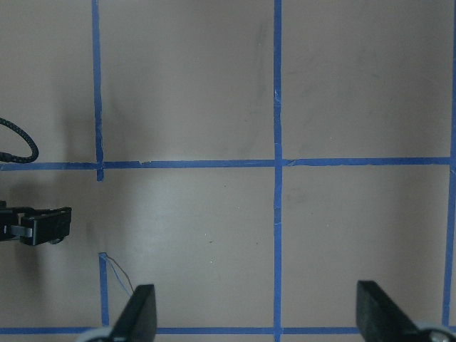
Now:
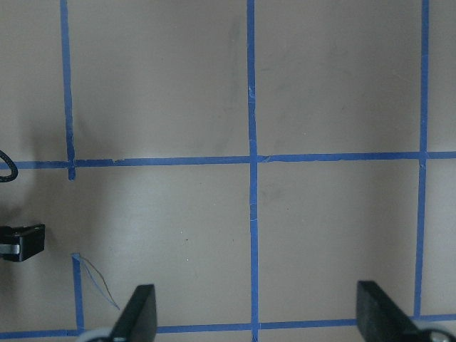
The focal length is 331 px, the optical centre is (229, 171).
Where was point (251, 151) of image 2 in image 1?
[276, 155]
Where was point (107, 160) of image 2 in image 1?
[135, 162]
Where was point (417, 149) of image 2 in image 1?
[448, 155]
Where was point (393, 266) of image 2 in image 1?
[421, 274]
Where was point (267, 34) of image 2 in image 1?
[294, 38]
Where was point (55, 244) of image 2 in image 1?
[83, 243]
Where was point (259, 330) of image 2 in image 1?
[282, 335]
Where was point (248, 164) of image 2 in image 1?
[273, 168]
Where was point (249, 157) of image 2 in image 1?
[274, 161]
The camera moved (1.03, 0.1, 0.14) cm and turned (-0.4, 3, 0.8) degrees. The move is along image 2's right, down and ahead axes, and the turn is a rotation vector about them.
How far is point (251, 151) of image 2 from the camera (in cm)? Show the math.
Match in image 1: (276, 155)
Lens distortion: small
Corrected for the turn = (276, 155) rotated by (0.4, -3, -0.8) degrees = (258, 152)
Parallax in x = 258 - 251 = 7 px, too small to triangulate
Depth ≈ 45.3 cm
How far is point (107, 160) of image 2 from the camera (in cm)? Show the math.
Match in image 1: (135, 162)
Lens distortion: small
Corrected for the turn = (135, 162) rotated by (0.4, -3, -0.8) degrees = (116, 161)
Parallax in x = 116 - 107 = 9 px, too small to triangulate
Depth ≈ 44.7 cm
